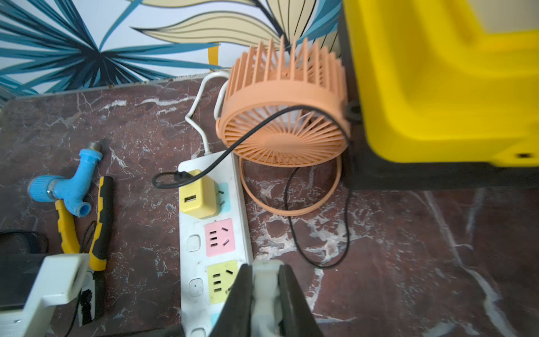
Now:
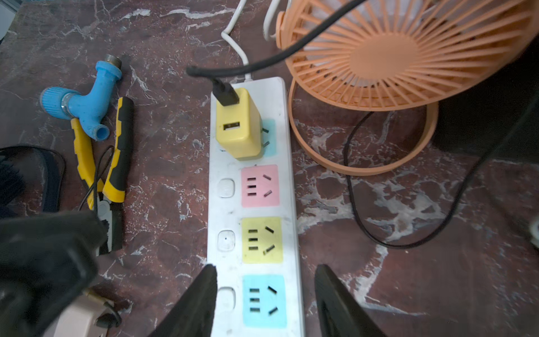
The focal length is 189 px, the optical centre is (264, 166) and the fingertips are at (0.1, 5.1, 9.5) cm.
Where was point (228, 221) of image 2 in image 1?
[197, 271]
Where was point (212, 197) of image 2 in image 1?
[183, 252]
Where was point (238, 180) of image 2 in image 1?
[203, 235]
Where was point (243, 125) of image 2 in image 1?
[198, 197]
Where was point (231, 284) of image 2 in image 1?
[202, 325]
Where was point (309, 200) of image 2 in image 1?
[262, 241]
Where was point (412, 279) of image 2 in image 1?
[342, 292]
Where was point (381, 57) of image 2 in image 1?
[284, 142]
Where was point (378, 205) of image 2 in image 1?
[312, 236]
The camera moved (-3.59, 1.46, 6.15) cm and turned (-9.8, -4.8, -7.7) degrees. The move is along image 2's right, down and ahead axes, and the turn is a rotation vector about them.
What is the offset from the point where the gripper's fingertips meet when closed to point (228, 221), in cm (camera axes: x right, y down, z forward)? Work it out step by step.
In image 1: (197, 271)
Lens distortion: small
Corrected for the turn = (197, 271) rotated by (9.8, 4.8, 7.7) degrees = (208, 222)
Shift in x = 208 - 228 = -20 px
Pixels from centre = 208 - 264 = -56 px
Depth = (focal length * move right - pixels from centre * move ahead) / shift = (189 * (-3.59) - (-56) * 6.15) / (-20) = (-678.51 - (-344.4)) / (-20) = -334.11 / (-20) = 16.7 cm
Right of the camera ≈ -3.2 cm
Down from the camera ≈ 4.6 cm
Offset = (right, down, depth) - fingertips = (-3.2, 4.6, 16.7) - (0.1, 5.1, 9.5) = (-3.3, -0.5, 7.2) cm
Between the fingers? no
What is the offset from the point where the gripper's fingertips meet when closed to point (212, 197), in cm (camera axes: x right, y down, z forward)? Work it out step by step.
In image 1: (183, 252)
Lens distortion: small
Corrected for the turn = (183, 252) rotated by (9.8, 4.8, 7.7) degrees = (197, 204)
Shift in x = 197 - 212 = -15 px
Pixels from centre = 197 - 264 = -67 px
Depth = (focal length * move right - pixels from centre * move ahead) / shift = (189 * (-3.59) - (-67) * 6.15) / (-15) = (-678.51 - (-412.05)) / (-15) = -266.46 / (-15) = 17.8 cm
Right of the camera ≈ -4.9 cm
Down from the camera ≈ 2.7 cm
Offset = (right, down, depth) - fingertips = (-4.9, 2.7, 17.8) - (0.1, 5.1, 9.5) = (-5.0, -2.4, 8.3) cm
Between the fingers? no
